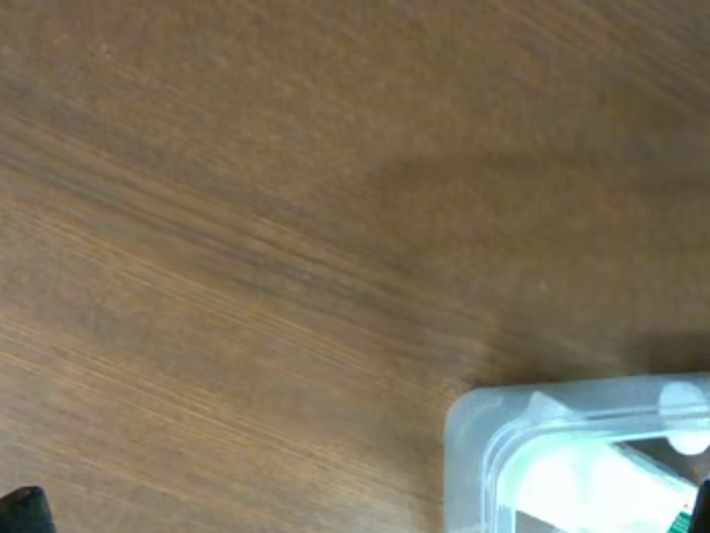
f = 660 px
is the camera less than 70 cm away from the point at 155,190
yes
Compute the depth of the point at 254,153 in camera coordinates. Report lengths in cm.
29.8
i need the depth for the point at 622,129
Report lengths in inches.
12.9
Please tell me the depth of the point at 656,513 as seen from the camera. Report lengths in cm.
30.6
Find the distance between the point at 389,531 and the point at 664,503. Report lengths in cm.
13.5
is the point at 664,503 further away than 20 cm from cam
yes
